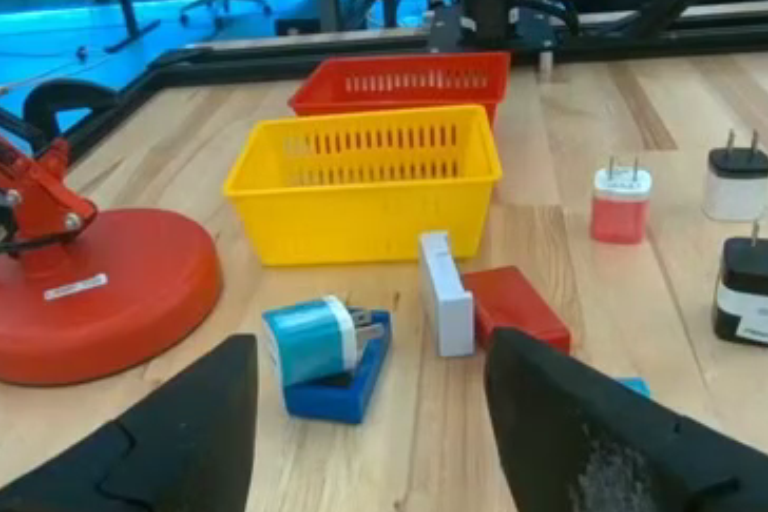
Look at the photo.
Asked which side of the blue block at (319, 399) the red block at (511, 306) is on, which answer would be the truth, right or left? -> right
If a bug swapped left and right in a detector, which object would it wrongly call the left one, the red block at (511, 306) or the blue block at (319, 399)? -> the red block
